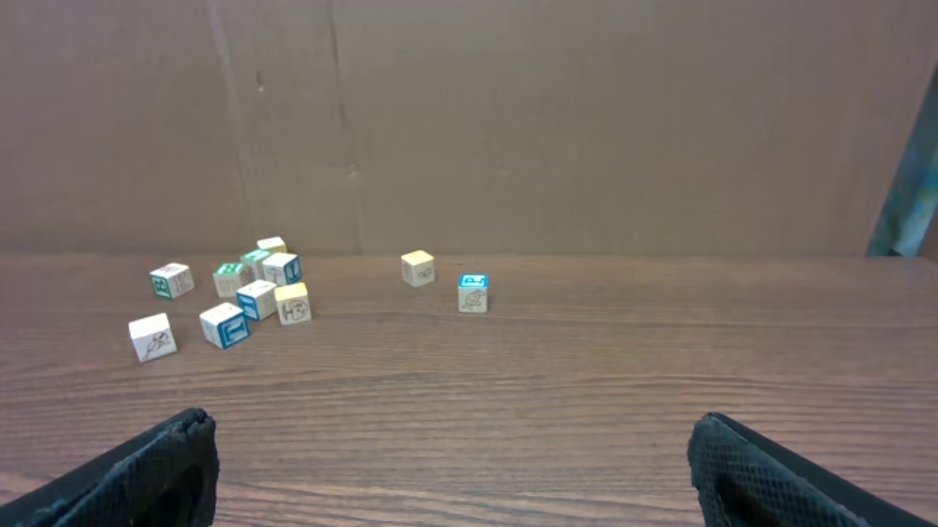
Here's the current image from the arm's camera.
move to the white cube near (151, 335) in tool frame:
Left: 28.3 cm, down: 16.5 cm, forward: 28.2 cm
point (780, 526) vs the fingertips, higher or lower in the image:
Lower
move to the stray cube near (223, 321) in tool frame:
Left: 22.6 cm, down: 16.2 cm, forward: 30.3 cm
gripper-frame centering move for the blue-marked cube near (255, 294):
Left: 21.5 cm, down: 16.0 cm
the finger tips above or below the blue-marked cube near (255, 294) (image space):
Below
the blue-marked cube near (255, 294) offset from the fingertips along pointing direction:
35.0 cm
